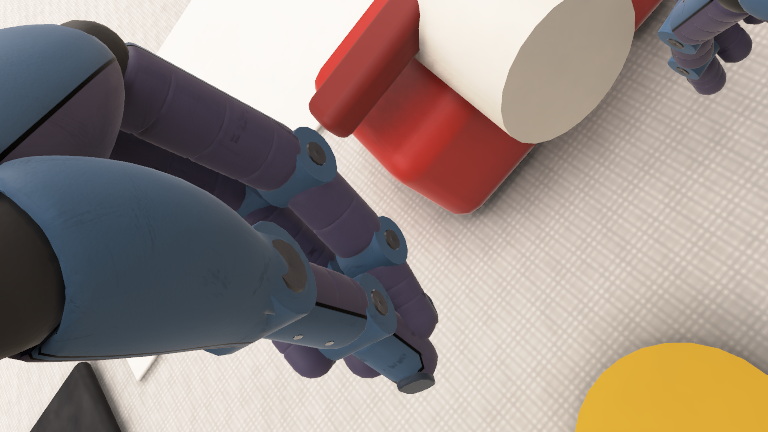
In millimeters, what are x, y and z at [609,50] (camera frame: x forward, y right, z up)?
(352, 120, 88)

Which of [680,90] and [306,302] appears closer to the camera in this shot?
[306,302]

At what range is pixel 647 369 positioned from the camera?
343 mm

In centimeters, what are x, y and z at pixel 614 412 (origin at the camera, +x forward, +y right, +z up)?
(34.6, 12.0, -10.3)

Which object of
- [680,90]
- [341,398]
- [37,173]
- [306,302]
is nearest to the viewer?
[37,173]

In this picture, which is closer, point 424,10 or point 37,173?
point 37,173

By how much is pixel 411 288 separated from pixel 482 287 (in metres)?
0.28

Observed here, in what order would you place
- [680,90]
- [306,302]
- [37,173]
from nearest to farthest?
1. [37,173]
2. [306,302]
3. [680,90]

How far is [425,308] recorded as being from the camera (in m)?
0.18

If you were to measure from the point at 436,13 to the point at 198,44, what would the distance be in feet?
1.48

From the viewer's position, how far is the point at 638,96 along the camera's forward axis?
0.43 m

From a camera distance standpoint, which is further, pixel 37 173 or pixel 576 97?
pixel 576 97

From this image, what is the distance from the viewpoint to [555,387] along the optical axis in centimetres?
40.6

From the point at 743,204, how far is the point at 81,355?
376 millimetres

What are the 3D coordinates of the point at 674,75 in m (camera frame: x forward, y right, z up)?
(0.419, 0.184, 0.089)

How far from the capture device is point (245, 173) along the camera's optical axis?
0.504 ft

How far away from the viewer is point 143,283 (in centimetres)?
9.0

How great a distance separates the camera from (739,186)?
0.38m

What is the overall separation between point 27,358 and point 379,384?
40.6 cm

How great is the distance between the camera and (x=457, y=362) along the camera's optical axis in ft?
1.47

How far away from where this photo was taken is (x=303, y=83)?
613mm

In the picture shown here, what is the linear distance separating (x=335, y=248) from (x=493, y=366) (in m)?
0.29
